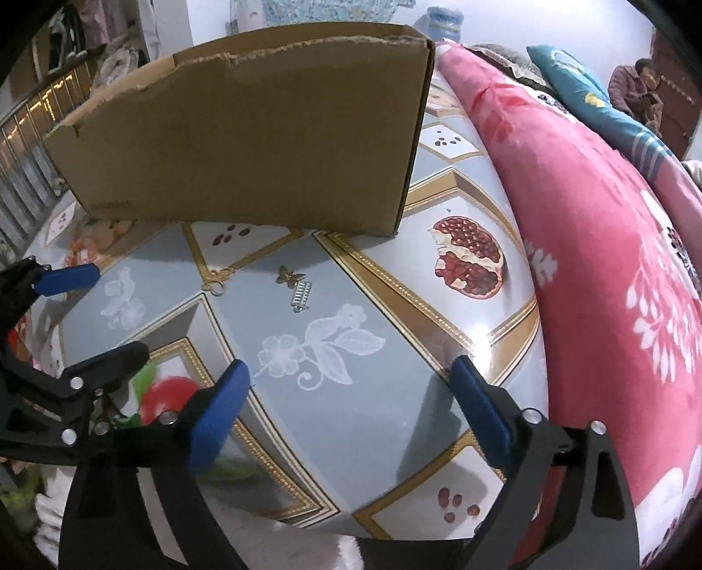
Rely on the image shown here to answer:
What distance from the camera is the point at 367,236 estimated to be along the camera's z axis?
6.32 inches

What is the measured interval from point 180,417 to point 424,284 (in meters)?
0.13

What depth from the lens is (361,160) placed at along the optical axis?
114mm

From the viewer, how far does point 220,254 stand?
154mm

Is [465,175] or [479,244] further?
[465,175]

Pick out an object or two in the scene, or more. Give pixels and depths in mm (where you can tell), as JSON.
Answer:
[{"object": "pink flowered quilt", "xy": [614, 263]}, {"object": "flower charm", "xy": [290, 276], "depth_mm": 145}, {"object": "person", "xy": [636, 88]}]

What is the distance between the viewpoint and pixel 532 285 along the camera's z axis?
6.11 inches

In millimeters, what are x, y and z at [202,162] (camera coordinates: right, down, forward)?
(-80, -70, 121)

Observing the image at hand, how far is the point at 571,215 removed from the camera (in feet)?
0.53

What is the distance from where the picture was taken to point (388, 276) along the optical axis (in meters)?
0.15

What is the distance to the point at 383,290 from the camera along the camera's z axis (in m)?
0.14

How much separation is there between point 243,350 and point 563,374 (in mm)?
208

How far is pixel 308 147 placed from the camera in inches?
4.38

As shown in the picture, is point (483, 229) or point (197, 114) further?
point (483, 229)

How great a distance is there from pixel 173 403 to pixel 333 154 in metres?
0.14

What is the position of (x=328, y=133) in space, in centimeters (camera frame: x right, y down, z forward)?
(-0.8, -6.8, 10.4)

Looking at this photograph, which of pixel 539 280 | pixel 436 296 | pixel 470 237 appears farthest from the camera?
pixel 539 280

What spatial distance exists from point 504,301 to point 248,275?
0.15 m
